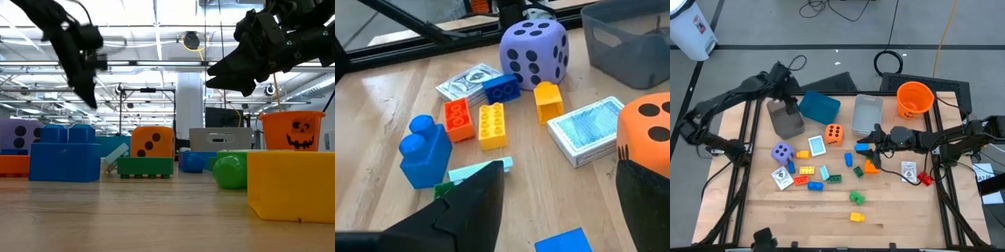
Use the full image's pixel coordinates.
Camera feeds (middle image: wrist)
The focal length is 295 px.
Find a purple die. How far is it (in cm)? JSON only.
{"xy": [534, 52], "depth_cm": 38.6}
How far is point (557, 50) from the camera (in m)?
0.399
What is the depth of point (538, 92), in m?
0.377
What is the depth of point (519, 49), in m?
0.393
